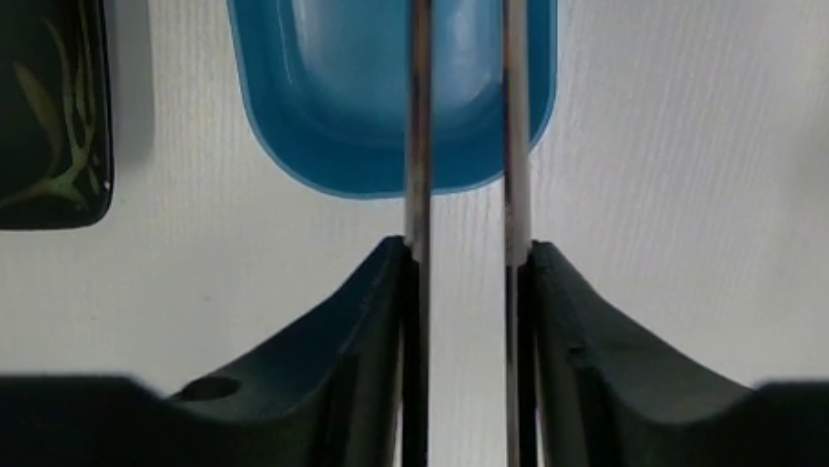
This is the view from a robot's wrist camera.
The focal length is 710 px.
Which side of the image is free of the dark patterned plate seen at (2,114), left or right? -> Right.
For someone standing in front of the camera and facing it, is the dark patterned plate seen at (2,114) to their left or right? -> Right.
